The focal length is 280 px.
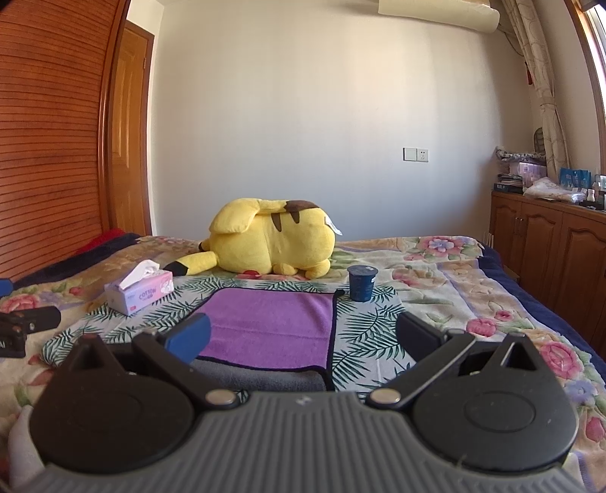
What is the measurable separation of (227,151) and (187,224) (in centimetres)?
60.1

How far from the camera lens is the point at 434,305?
1.936 ft

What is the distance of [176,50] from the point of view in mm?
1564

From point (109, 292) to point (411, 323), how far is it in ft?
1.978

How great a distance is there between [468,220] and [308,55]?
1512 mm

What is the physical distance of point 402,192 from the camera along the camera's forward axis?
5.460 feet

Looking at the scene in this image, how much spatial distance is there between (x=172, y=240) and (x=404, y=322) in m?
1.136

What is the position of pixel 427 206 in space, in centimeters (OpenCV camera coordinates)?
(78.2, -27.3, 166.2)

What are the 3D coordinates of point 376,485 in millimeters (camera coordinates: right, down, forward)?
(11, 38, 32)

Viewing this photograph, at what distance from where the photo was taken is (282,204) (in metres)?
0.805

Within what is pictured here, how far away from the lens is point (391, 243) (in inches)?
39.81

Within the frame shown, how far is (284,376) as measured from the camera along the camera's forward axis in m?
0.332

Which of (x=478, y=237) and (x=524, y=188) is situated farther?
(x=478, y=237)

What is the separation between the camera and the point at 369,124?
158.3cm

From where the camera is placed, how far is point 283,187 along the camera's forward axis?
69.15 inches

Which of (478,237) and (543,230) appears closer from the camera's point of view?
(543,230)

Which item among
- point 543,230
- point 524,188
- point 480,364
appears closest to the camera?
point 480,364

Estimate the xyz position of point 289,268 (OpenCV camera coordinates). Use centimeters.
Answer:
(-4.5, 5.4, 79.7)

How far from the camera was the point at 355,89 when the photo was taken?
153.3 cm

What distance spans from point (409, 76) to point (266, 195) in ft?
4.032

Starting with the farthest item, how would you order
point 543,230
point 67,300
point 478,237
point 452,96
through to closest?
point 478,237
point 452,96
point 543,230
point 67,300

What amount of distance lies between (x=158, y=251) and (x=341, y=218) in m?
1.150

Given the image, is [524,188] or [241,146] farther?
[241,146]
